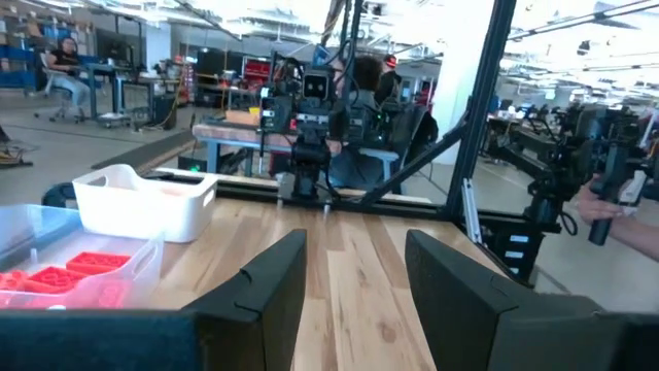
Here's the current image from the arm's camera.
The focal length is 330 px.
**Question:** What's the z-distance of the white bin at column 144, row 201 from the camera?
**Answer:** Somewhere near 0.508m.

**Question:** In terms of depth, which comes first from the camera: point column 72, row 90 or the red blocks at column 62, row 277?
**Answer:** Should be the red blocks at column 62, row 277.

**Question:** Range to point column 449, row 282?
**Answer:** Its depth is about 0.076m.

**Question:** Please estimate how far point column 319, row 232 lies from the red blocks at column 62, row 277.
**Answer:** My estimate is 0.396m.

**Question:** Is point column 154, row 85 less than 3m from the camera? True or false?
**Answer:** False.

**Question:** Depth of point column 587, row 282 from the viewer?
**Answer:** Its depth is about 2.444m.

